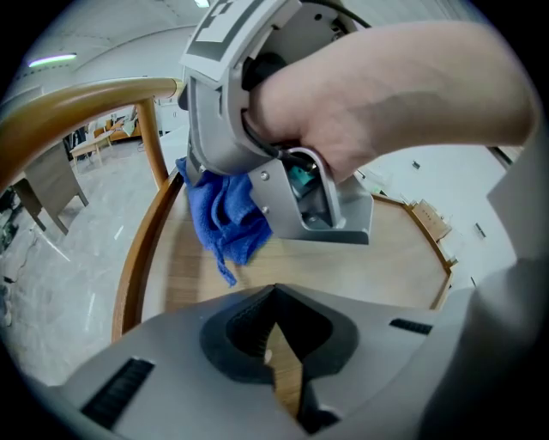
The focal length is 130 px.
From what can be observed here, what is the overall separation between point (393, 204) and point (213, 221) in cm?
48.7

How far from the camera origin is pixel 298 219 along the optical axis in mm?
89

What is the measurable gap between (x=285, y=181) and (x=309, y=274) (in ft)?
0.321

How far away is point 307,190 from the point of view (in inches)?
3.63

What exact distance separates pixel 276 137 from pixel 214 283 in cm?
12.0

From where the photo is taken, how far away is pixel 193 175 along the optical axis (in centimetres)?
12.6

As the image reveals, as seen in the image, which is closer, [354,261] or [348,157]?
[348,157]

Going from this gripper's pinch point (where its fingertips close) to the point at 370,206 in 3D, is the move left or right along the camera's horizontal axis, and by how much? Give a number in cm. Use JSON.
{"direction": "right", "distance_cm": 7.5}

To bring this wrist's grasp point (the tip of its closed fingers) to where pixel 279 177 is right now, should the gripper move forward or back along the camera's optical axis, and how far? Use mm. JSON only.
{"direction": "back", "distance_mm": 29}

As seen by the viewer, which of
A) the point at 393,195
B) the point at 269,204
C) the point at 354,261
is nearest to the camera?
the point at 269,204

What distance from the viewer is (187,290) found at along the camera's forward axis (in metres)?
0.089

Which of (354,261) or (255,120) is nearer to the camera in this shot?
(255,120)

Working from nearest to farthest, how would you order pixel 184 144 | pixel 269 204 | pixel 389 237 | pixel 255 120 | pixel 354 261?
pixel 255 120, pixel 269 204, pixel 354 261, pixel 389 237, pixel 184 144

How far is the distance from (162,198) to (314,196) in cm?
16.2

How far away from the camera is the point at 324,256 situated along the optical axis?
5.76 inches

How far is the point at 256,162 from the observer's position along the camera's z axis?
75mm

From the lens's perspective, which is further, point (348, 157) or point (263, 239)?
point (263, 239)

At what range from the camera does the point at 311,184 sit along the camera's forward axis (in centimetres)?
9.0

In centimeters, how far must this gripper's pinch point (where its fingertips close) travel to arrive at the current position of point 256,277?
2.4

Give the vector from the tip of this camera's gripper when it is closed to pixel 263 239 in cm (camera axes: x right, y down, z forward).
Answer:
(-1.8, -3.5, 2.3)

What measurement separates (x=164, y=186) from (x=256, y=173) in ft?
0.440

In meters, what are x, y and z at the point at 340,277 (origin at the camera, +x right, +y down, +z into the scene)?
(0.077, 0.064, 0.133)

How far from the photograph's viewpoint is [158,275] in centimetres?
8.7

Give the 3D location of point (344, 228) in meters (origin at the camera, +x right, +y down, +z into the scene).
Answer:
(0.048, 0.005, 0.082)

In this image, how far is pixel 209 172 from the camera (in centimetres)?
11.3

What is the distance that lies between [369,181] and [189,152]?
3347 mm

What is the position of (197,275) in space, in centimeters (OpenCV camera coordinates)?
(-6.6, 4.7, 10.0)
